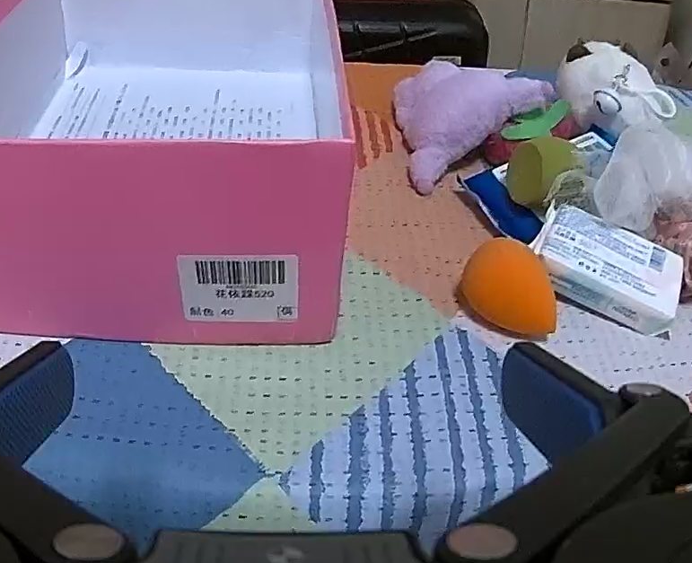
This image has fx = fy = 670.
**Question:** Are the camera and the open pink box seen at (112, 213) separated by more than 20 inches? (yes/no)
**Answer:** no

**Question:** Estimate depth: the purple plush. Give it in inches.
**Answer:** The purple plush appears at a camera distance of 15.6 inches.

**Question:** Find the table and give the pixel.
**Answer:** (301, 410)

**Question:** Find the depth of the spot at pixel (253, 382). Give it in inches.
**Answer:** The camera sees the spot at pixel (253, 382) at a depth of 11.4 inches.

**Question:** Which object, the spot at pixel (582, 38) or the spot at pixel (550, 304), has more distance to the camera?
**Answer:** Checking the spot at pixel (582, 38) against the spot at pixel (550, 304), the farther from the camera turns out to be the spot at pixel (582, 38).

